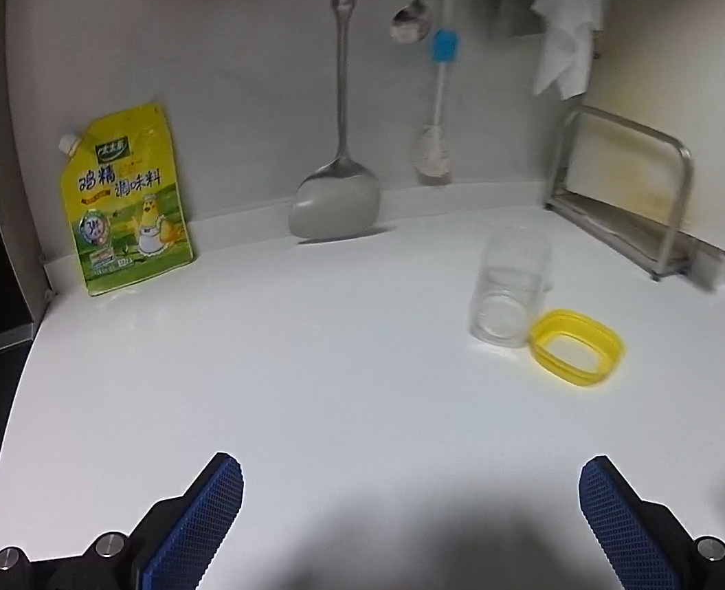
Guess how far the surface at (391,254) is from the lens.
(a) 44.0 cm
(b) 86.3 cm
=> (a)
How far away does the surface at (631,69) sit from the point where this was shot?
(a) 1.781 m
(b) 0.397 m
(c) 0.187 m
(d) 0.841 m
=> (b)
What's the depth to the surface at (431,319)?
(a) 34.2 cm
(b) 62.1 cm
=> (a)
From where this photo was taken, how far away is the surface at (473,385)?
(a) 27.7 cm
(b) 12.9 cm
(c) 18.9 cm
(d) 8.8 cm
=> (a)
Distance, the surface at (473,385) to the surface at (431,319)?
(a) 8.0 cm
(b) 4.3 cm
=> (a)
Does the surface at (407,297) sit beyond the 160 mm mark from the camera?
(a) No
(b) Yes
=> (b)
